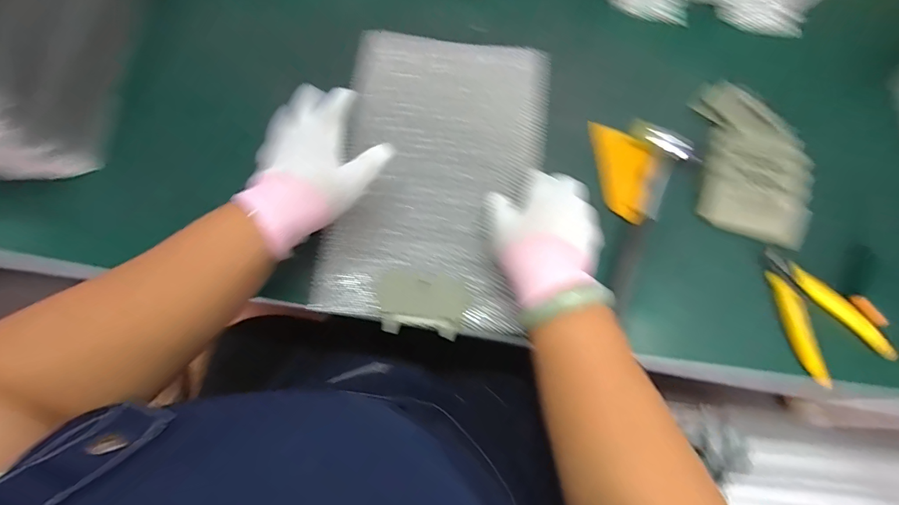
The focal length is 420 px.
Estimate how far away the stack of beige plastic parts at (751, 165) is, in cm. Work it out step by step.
Edges: (751, 93), (752, 238)
Actual size ≈ 15.2 cm
Apparent size = √((752 − 751)² + (238 − 93)²) = 145 px
Distance = focal length × actual size / apparent size = 420 × 15.2 / 145 = 44.0 cm
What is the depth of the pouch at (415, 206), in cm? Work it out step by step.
Edges: (428, 38), (393, 331)
Actual size ≈ 31.0 cm
Apparent size = √((428 − 393)² + (331 − 38)²) = 295 px
Distance = focal length × actual size / apparent size = 420 × 31.0 / 295 = 44.1 cm
